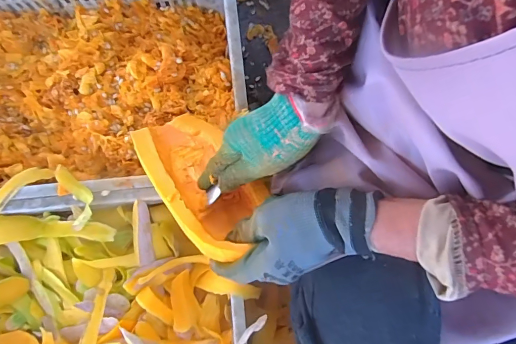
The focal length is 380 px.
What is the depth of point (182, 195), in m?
0.410
